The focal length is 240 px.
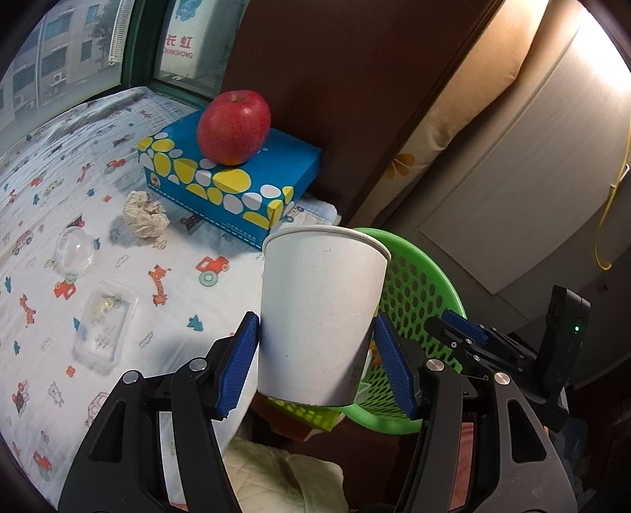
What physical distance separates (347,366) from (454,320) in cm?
19.2

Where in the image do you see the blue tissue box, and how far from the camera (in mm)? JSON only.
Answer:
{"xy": [233, 186], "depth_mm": 240}

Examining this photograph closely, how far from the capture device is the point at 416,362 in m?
0.078

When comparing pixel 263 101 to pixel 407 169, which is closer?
pixel 263 101

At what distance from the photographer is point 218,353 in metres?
0.084

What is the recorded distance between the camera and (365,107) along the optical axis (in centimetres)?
28.1

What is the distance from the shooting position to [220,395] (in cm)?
6.5

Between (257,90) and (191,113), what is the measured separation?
4.36 inches

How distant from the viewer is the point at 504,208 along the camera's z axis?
476 millimetres

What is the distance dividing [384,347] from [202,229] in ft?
0.916

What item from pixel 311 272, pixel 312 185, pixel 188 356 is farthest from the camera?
pixel 312 185

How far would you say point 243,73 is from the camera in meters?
0.293

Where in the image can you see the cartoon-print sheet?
(47, 190)

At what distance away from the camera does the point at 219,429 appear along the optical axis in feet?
0.572

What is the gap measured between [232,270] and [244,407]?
0.157 meters

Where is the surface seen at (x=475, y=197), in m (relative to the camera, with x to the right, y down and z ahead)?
(0.393, -0.144, 0.500)

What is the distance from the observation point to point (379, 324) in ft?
0.365

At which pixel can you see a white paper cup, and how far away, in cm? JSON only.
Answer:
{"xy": [322, 316], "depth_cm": 10.5}

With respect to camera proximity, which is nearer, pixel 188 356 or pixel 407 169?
pixel 188 356

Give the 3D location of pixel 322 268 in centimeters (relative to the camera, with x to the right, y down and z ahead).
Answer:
(0.2, 0.6, 11.1)
